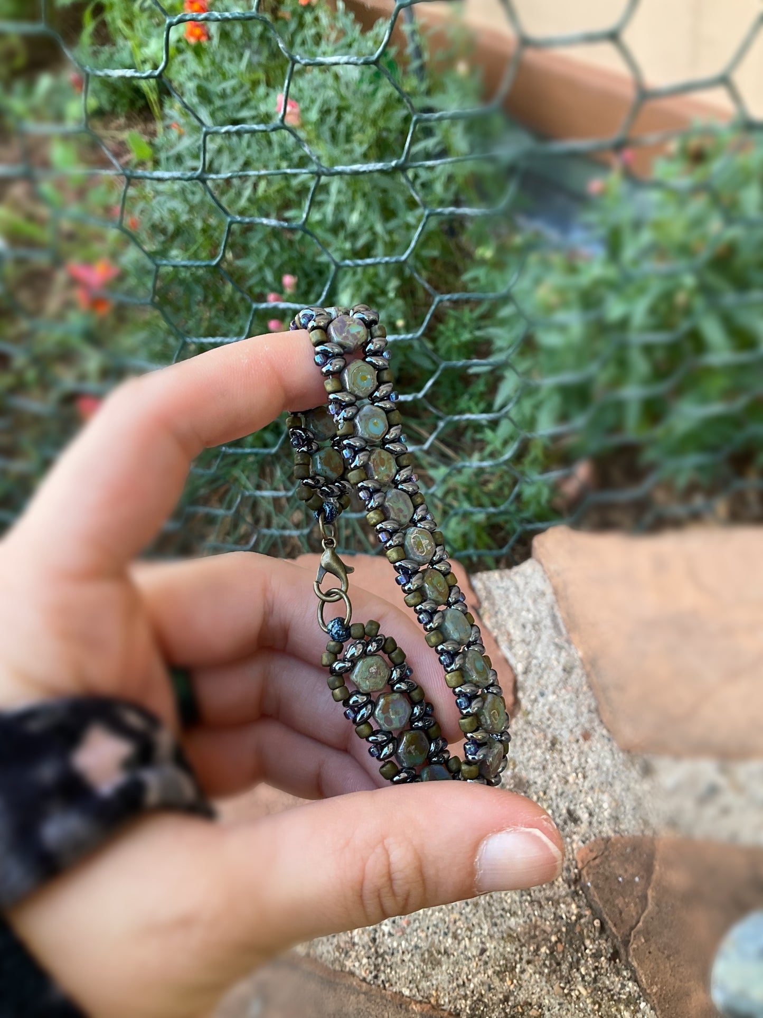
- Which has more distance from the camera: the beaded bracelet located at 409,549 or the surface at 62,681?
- The beaded bracelet located at 409,549
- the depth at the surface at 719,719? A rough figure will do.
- Roughly 21 cm
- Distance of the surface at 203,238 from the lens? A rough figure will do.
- Roughly 20 cm
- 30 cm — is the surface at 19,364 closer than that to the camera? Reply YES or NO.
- YES
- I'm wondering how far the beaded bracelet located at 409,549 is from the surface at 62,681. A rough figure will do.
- Roughly 7 cm
